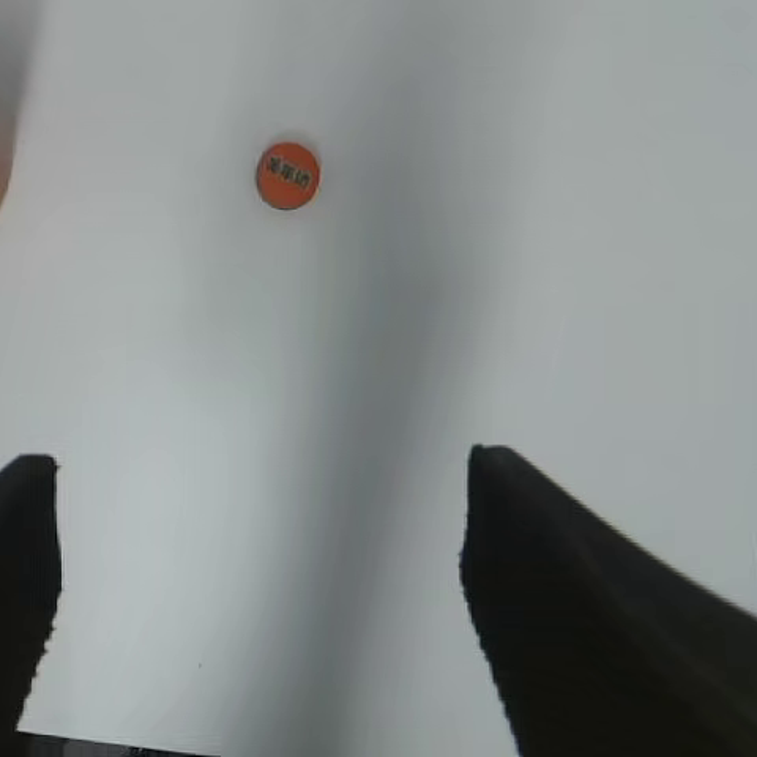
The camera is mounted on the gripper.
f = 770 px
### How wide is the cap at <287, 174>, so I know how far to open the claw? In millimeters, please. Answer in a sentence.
The real width of the cap at <287, 174> is roughly 29 mm.

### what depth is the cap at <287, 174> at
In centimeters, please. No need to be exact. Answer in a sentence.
The depth of the cap at <287, 174> is 35 cm.

